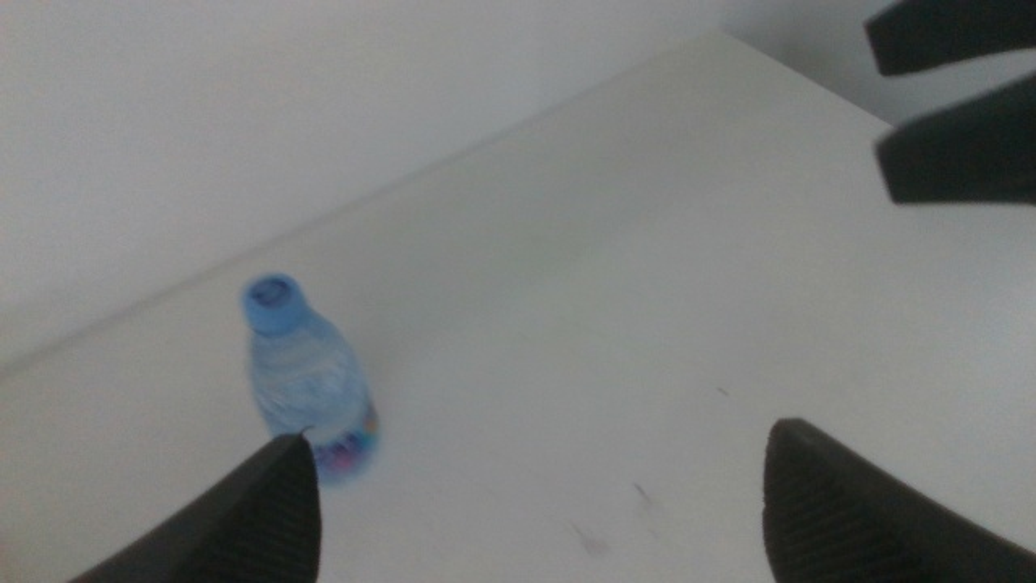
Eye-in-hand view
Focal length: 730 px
### How wide is the bottle from the gripper's point of view?
about 6.3 centimeters

